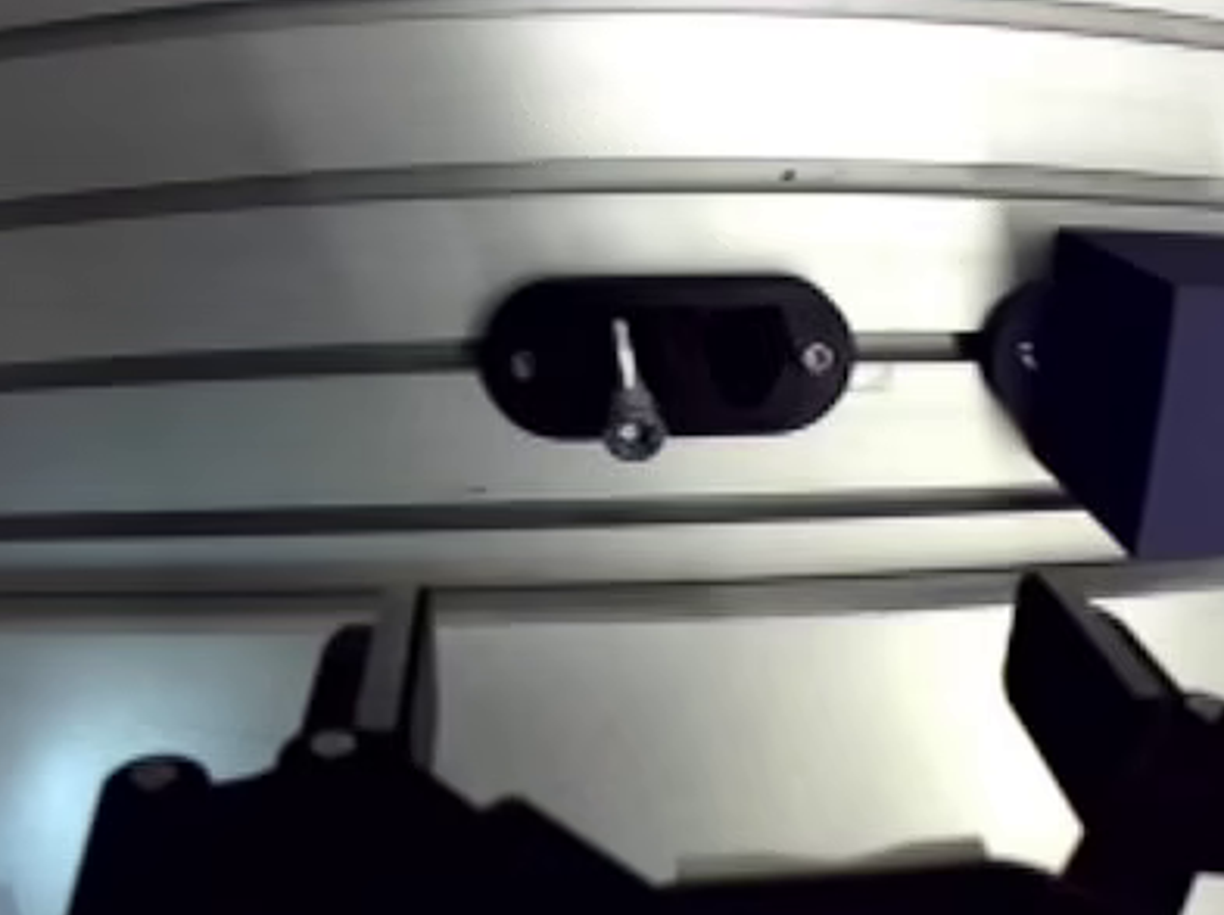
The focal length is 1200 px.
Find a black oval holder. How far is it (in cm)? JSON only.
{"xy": [745, 362], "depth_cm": 32.0}
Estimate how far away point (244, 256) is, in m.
0.325
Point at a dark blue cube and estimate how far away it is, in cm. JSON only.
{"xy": [1197, 347], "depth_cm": 26.2}
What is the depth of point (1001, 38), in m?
0.300
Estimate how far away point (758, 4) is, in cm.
30.4
